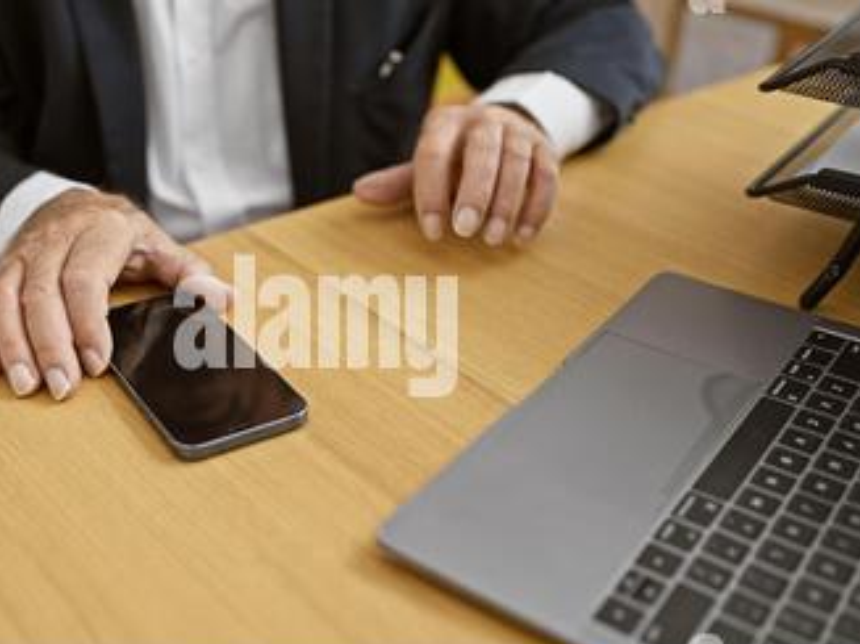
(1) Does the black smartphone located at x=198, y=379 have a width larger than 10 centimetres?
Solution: No.
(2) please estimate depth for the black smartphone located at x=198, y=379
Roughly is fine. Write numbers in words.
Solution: Eighty-eight centimetres.
